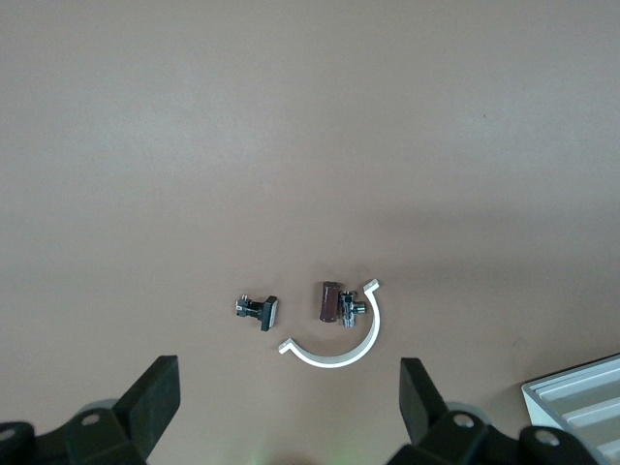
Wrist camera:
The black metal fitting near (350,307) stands 2 centimeters high.
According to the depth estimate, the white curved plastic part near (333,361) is 63 centimeters from the camera.
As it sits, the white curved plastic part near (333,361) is 2 centimeters tall.
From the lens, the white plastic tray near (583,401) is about 62 centimeters away.
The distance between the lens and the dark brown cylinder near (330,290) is 60 centimeters.
